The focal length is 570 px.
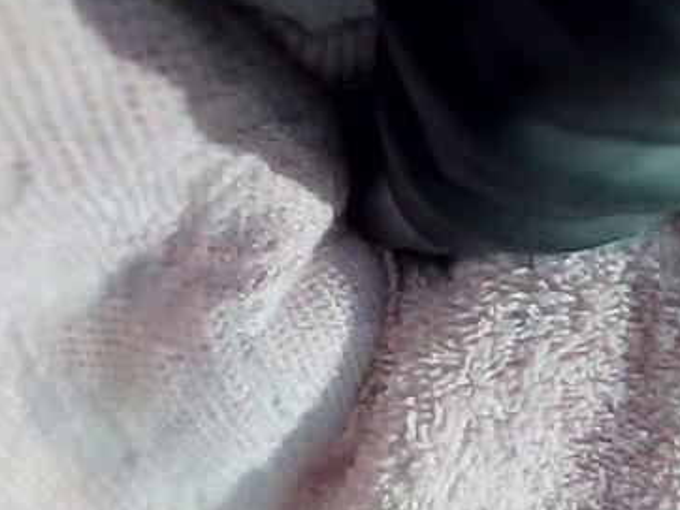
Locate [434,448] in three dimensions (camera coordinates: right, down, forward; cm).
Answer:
(1.2, 2.6, 7.4)

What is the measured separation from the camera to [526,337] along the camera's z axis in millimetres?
71

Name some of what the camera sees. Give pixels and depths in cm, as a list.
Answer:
- dark cover [594, 25]: 5.1 cm
- towelling [70, 347]: 9.0 cm

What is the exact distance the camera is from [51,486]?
10.0 cm

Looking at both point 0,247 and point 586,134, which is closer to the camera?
point 586,134

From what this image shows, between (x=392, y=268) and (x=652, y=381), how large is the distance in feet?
0.122

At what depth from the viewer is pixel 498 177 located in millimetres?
66

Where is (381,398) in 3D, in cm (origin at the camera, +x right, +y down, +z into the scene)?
(0.6, 2.0, 7.8)

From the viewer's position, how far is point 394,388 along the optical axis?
0.077 m

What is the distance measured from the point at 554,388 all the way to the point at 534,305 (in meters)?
0.011

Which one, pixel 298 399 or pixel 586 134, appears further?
pixel 298 399

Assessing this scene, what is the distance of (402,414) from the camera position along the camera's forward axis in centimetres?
7.5

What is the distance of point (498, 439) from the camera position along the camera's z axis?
0.073m

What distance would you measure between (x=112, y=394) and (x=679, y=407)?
8.0 cm

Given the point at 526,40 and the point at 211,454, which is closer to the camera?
the point at 526,40

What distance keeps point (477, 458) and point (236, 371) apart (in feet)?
0.112

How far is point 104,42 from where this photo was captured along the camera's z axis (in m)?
0.072

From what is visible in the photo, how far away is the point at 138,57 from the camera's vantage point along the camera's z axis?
7.3 cm
